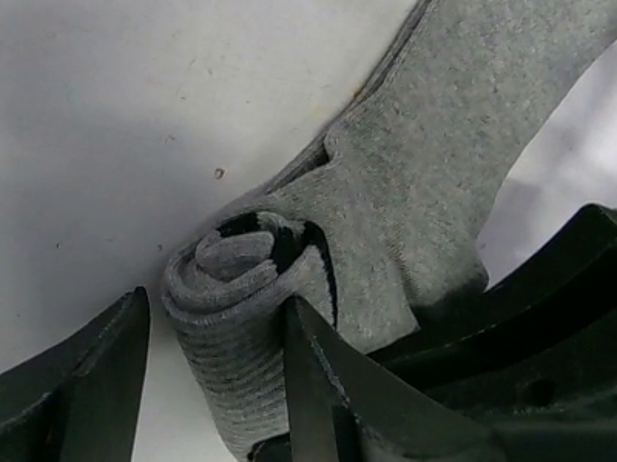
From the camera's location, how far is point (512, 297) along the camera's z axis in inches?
7.30

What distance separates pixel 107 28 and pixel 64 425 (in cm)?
7.5

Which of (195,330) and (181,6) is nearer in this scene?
(181,6)

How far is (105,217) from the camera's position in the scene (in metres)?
0.132

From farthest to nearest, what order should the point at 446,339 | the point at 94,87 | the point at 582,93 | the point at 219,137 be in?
the point at 582,93
the point at 446,339
the point at 219,137
the point at 94,87

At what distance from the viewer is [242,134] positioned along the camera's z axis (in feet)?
0.474

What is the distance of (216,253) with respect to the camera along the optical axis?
0.147 metres

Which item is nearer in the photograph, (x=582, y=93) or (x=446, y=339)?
(x=446, y=339)

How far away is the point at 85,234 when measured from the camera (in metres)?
0.131

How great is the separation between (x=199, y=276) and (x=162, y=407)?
4.8cm

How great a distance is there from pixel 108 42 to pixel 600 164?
8.20 inches

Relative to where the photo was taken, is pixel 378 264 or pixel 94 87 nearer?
pixel 94 87

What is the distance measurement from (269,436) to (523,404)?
0.067 m

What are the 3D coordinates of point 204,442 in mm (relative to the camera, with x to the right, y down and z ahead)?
(-33, 67, 189)

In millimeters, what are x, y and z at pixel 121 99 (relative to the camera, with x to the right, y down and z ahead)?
(-39, -27, 122)

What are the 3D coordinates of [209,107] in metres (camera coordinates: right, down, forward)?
(-0.023, -0.028, 0.135)

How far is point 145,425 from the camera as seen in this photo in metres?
0.170

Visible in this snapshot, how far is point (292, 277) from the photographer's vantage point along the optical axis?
5.78 inches

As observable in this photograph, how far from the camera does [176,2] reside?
0.393 feet

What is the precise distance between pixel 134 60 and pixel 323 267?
7.1 cm

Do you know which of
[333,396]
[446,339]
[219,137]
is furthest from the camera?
[446,339]

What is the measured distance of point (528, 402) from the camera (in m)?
0.157

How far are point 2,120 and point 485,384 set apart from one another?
5.28 inches
